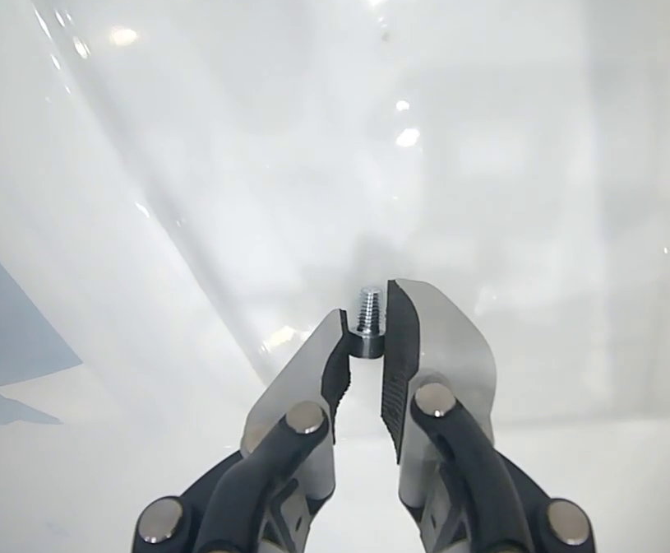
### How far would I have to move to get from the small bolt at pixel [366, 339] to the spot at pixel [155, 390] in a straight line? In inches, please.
5.0

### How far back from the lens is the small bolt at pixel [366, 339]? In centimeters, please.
11.8

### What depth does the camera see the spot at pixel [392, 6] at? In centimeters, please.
9.2

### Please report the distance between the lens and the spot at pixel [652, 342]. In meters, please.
0.116

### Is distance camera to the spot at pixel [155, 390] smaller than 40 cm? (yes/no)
yes

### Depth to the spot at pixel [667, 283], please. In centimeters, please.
10.5

